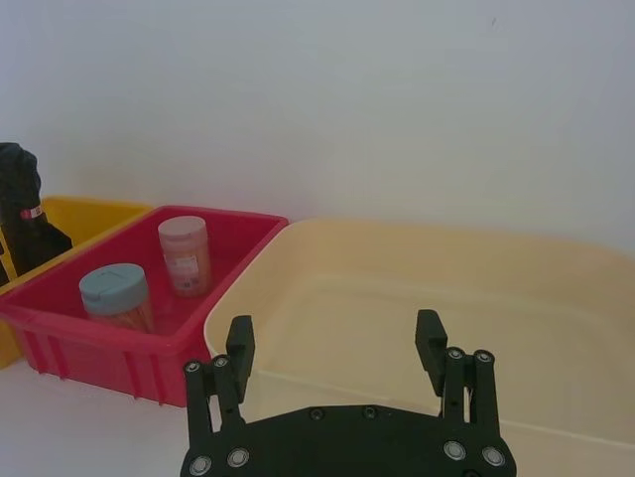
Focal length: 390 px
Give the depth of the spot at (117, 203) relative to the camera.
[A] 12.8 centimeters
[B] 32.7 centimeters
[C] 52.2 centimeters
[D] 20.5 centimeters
C
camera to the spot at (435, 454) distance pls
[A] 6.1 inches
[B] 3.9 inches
B
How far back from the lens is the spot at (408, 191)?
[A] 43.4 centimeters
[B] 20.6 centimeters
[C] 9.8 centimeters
A
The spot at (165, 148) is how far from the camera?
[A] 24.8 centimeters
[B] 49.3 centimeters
B
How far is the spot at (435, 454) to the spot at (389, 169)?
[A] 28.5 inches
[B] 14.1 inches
B
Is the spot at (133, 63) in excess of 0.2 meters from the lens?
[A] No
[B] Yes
B
